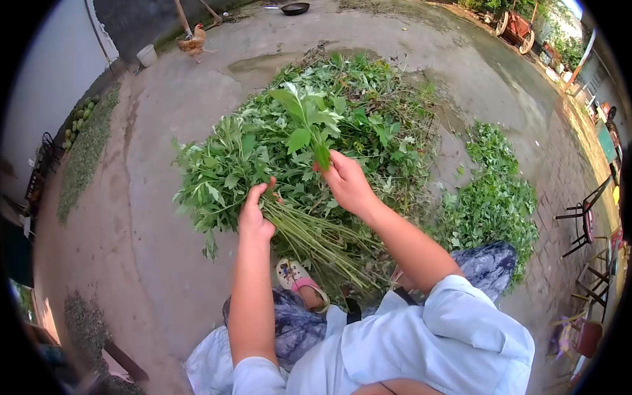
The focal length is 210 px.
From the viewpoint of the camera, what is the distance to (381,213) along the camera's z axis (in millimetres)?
300

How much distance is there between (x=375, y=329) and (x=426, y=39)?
2.172 m

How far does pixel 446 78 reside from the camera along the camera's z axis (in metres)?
1.145

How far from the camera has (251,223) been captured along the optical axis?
0.334 m

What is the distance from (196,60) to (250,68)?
674 millimetres

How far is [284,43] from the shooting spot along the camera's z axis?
1.336 metres

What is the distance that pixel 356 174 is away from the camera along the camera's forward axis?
30.3 cm

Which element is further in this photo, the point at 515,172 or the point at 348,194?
the point at 515,172

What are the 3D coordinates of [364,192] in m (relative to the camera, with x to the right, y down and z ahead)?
(0.070, -0.007, 0.301)

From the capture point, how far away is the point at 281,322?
36.4cm

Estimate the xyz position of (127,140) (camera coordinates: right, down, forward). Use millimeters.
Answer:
(-1520, -445, 1121)

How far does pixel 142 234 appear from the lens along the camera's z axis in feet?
2.718

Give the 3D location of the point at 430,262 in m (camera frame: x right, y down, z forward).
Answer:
(0.179, 0.104, 0.282)

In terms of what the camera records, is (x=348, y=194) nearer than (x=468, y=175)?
Yes

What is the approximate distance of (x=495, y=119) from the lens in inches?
39.02

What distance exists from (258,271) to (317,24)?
2.041 m

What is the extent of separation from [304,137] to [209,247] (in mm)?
307

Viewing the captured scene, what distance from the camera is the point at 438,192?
870 mm

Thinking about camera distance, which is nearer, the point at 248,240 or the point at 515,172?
the point at 248,240

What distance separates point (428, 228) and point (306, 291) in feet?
1.788

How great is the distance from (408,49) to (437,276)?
1733mm
